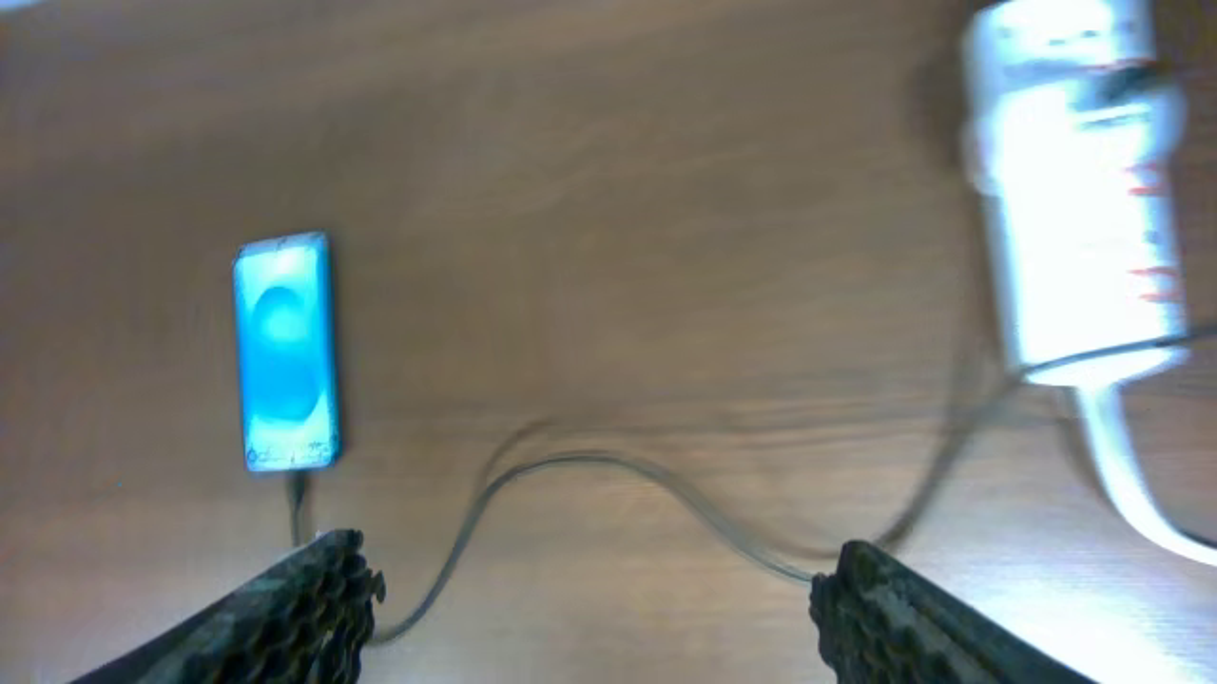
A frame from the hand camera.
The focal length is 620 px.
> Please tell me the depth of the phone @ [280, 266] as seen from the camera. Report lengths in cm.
Approximately 43.6 cm.
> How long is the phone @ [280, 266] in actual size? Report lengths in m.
Looks like 0.163 m.
